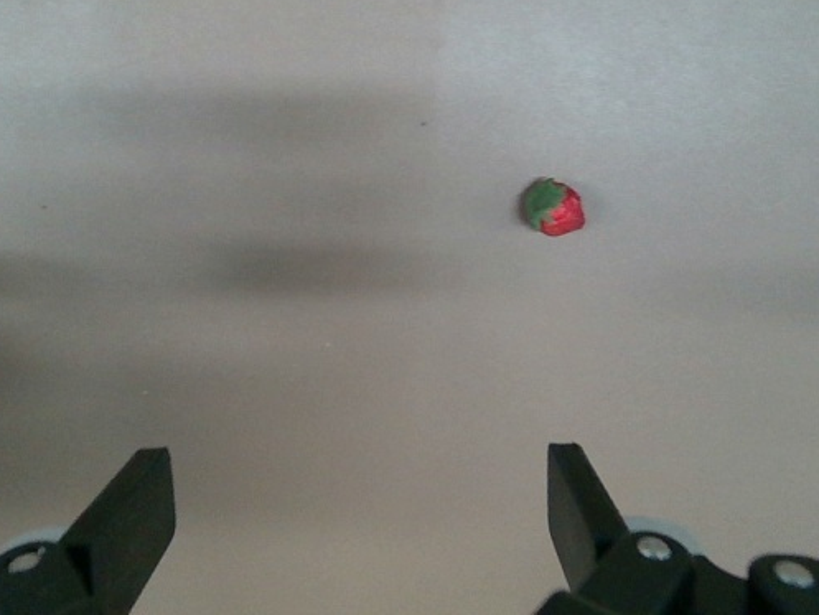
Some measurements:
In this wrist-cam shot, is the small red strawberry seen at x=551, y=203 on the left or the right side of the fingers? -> right
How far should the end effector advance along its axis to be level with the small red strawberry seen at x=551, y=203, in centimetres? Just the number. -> 19.9
